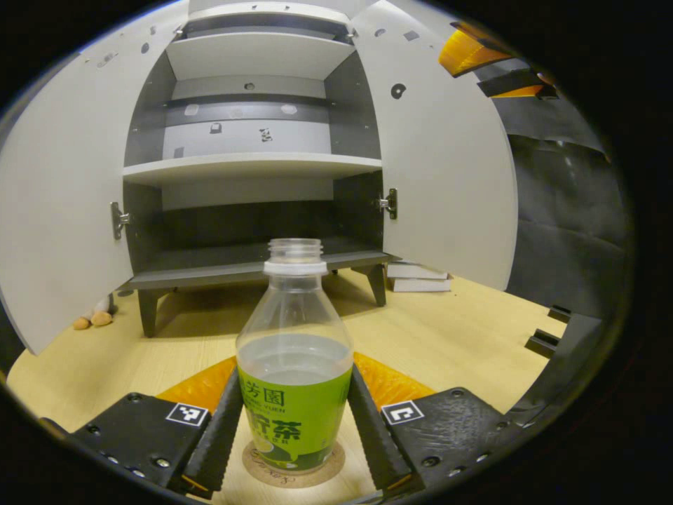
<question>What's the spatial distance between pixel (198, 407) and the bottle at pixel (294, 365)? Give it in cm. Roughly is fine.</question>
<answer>approx. 5 cm</answer>
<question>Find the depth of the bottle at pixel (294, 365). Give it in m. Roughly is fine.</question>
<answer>approx. 0.08 m</answer>
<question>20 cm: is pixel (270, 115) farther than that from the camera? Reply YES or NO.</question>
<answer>YES</answer>
